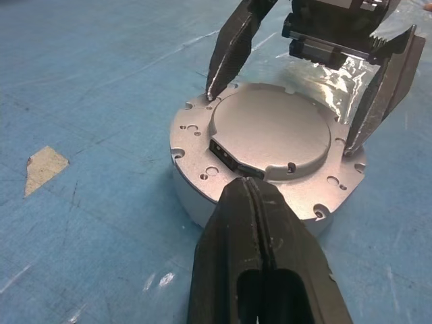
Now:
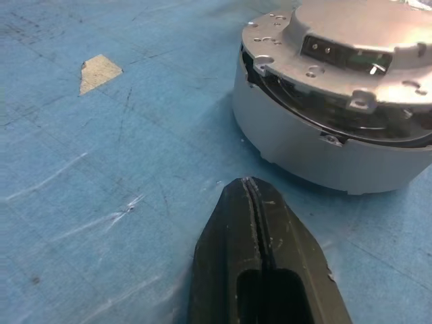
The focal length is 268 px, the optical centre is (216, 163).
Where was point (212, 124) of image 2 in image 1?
[156, 212]
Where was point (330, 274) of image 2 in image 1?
on the gripper
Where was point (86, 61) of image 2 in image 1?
[32, 156]
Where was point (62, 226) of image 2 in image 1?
out of view
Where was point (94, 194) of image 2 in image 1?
[37, 313]
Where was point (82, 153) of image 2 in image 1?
[25, 266]
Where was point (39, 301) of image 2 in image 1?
out of view
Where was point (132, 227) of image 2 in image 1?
out of view
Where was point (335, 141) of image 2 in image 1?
hidden
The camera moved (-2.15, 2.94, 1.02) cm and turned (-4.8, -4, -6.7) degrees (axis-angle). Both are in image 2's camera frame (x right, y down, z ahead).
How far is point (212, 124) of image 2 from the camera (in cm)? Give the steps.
Same point in image 1: (156, 212)
Lens distortion: small
Without the rotation = (156, 212) rotated by (4.8, 4, 6.7) degrees = (172, 183)
Shift in y = 183 - 124 = 59 px
Pixels from centre = 183 - 163 = 20 px
Depth = (focal length · move down - pixels from centre · move ahead) / shift = (268 · 2.94 - 20 · 1.02) / 59 = (787.92 - 20.4) / 59 = 767.52 / 59 = 13.0 cm
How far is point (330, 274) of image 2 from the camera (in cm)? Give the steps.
Same point in image 1: it moves with the camera, so can't triangulate
Depth ≈ 6.0 cm
